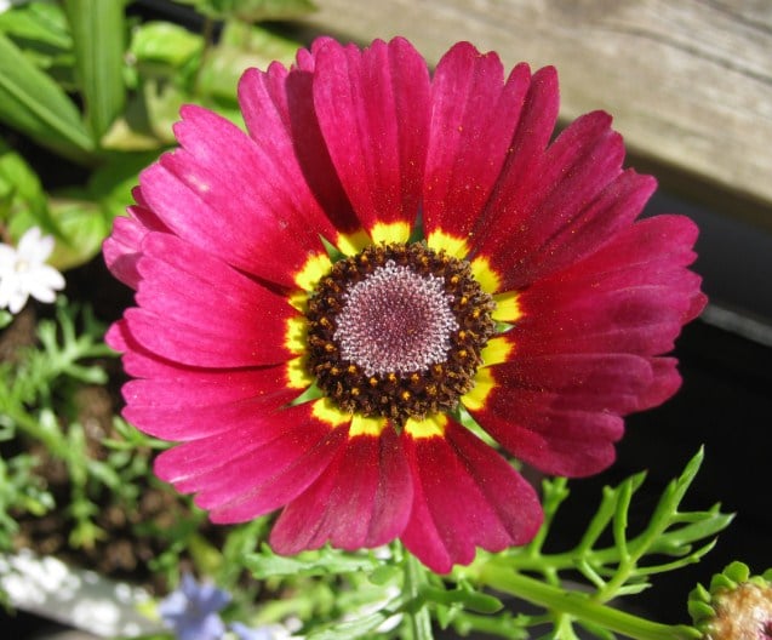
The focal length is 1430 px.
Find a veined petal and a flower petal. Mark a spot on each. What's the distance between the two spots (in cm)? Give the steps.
Veined petal: pixel (375, 125), depth ~ 14.7 cm
Flower petal: pixel (469, 135), depth ~ 14.6 cm
Difference across the image ~ 1.0 cm
Depth difference = 14.7 - 14.6 = 0.1 cm
Distance = sqrt(difference across the image**2 + depth difference**2) = sqrt(1.0**2 + 0.1**2) = 1.0 cm
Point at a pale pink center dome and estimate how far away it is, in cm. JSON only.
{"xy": [395, 321], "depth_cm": 16.0}
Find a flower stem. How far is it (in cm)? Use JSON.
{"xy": [579, 606], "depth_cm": 14.5}
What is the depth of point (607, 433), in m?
0.127
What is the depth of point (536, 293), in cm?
15.0
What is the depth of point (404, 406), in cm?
15.3
